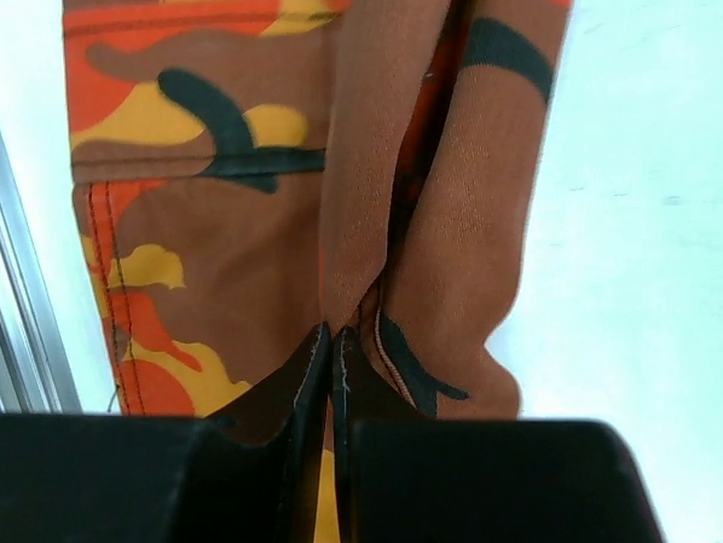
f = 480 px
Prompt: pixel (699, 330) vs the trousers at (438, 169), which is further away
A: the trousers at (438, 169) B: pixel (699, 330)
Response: B

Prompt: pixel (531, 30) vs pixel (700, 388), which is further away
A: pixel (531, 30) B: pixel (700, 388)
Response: B

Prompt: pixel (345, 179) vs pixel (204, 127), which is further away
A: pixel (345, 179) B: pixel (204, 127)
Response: B

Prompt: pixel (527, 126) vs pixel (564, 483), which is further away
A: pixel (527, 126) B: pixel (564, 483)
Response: A

